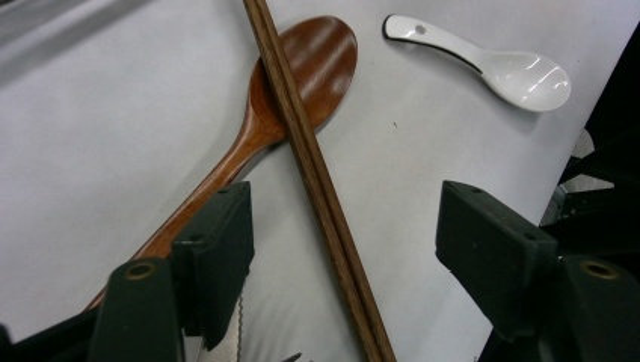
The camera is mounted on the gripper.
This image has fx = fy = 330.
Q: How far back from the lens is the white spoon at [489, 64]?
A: The camera sees the white spoon at [489, 64] at a depth of 20.7 cm.
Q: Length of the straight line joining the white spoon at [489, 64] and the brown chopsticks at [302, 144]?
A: Between the white spoon at [489, 64] and the brown chopsticks at [302, 144], the distance is 14.5 cm.
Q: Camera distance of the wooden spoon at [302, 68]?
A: From the viewpoint of this photo, the wooden spoon at [302, 68] is 14.6 cm away.
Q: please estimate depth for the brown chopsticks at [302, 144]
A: Seen from the camera, the brown chopsticks at [302, 144] lies at a depth of 14.3 cm.
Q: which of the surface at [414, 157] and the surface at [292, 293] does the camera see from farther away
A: Comparing the surface at [292, 293] and the surface at [414, 157], the more distant object is the surface at [414, 157].
